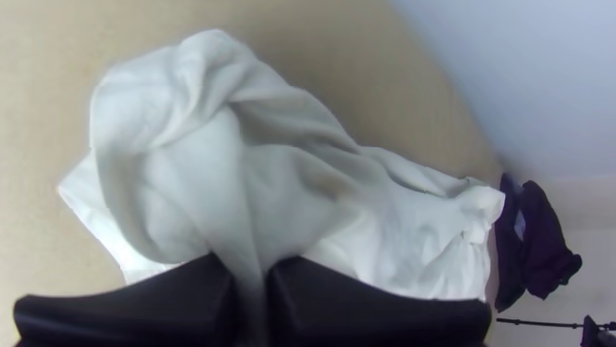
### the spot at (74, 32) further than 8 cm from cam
Yes

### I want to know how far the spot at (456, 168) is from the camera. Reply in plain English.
I'd say 48.9 cm.

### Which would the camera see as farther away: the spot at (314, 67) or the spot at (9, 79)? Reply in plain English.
the spot at (314, 67)

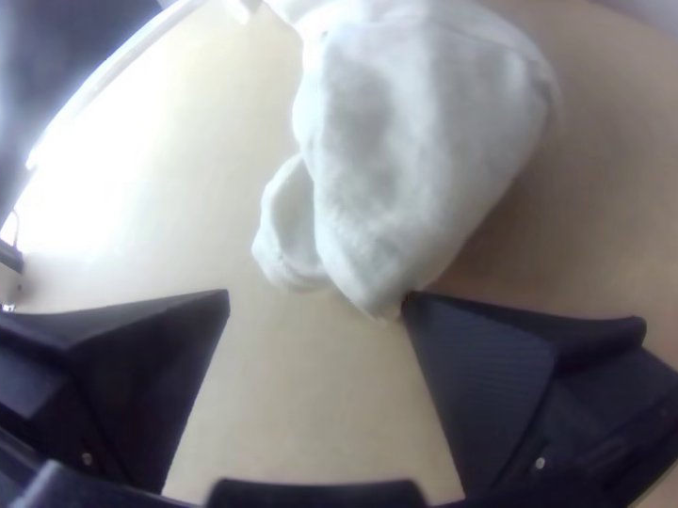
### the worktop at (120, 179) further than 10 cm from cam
Yes

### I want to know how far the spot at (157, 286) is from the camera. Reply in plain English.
I'd say 19.1 cm.

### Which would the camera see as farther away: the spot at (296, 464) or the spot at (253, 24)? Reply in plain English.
the spot at (253, 24)

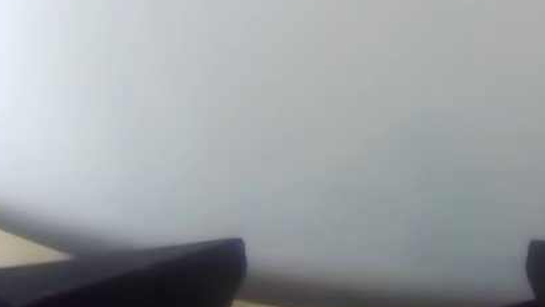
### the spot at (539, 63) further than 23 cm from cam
Yes

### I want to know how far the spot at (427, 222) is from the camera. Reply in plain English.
I'd say 53.4 cm.

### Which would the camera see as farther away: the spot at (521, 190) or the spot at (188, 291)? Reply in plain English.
the spot at (521, 190)

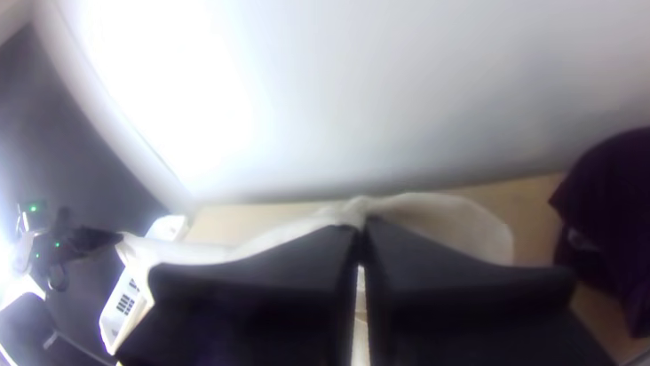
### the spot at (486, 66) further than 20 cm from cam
Yes

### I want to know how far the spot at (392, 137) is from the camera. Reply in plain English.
I'd say 61.2 cm.

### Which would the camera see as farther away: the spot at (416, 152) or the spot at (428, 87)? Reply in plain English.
the spot at (416, 152)

